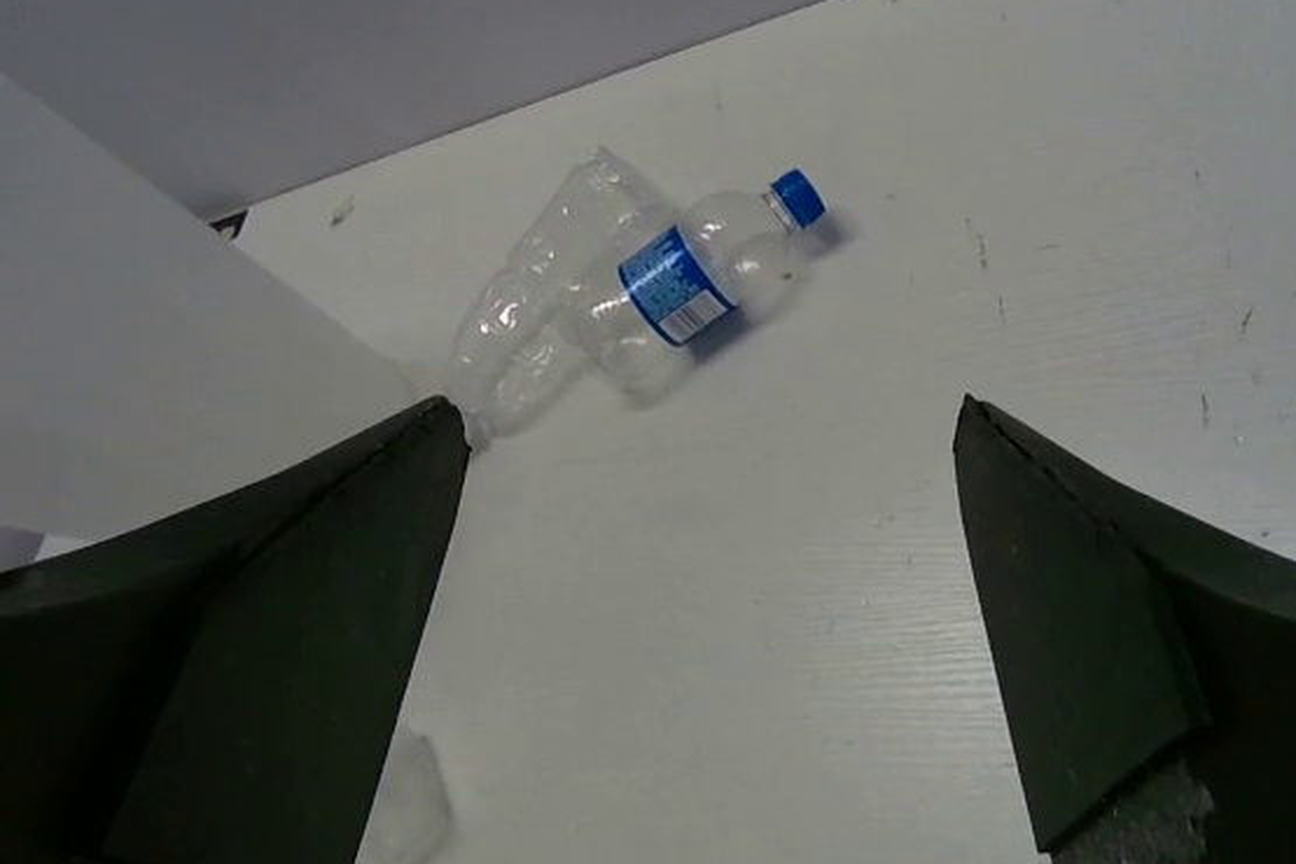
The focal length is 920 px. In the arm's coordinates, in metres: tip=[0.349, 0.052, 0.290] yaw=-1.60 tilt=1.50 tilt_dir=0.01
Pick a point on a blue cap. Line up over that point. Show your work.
Blue cap: pixel (797, 190)
Spot straight below the gripper: (1070, 721)
Error right in the picture ~ -0.085 m
Error up in the picture ~ 0.265 m
Picture right, in the arm's axes = (cos(yaw), sin(yaw)) = (cos(-1.60), sin(-1.60)) = (-0.029, -1.000)
Picture up, in the arm's axes = (-sin(yaw), cos(yaw)) = (1.000, -0.029)
Move = error right * picture right + error up * picture up = -0.085 * (-0.029, -1.000) + 0.265 * (1.000, -0.029) = (0.267, 0.077) m
Goal = tip + move = (0.349, 0.052) + (0.267, 0.077) = (0.616, 0.129) m
Length of the move = sqrt(0.267**2 + 0.077**2) = 0.278 m
Lined up to begin with (within 0.02 m)? 0.278 >= 0.02, so no
